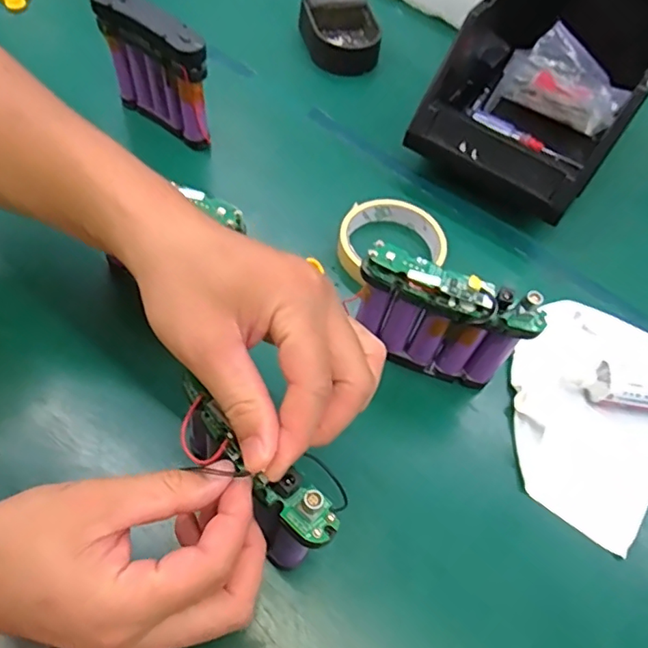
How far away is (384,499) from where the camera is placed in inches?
13.60

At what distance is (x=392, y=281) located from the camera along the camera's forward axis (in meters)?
0.35

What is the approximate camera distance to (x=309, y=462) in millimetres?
287

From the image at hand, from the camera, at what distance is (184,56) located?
1.466 feet

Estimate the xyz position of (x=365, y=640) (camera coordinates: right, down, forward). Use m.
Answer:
(0.024, 0.182, 0.298)

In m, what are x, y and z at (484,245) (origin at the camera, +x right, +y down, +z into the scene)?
(0.142, -0.068, 0.495)

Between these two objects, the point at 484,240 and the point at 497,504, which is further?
the point at 484,240

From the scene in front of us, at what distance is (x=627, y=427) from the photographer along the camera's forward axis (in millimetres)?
403

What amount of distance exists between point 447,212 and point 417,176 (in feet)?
0.17

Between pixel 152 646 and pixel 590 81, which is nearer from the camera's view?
pixel 152 646

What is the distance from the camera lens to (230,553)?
225 mm

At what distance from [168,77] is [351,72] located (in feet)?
0.77

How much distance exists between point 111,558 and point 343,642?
156 mm

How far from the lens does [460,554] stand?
1.074ft

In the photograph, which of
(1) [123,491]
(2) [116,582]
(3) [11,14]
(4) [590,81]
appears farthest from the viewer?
(3) [11,14]

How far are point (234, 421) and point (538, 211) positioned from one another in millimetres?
364

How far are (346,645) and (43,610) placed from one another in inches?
6.90

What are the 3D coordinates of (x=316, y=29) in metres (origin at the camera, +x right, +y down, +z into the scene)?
(-0.010, -0.320, 0.625)

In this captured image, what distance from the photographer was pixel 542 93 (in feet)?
1.86

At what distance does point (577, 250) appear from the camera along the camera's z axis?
1.625ft

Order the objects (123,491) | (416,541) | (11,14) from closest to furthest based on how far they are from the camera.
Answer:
(123,491) < (416,541) < (11,14)

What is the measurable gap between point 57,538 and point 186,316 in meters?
0.11

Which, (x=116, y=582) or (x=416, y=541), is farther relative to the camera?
(x=416, y=541)
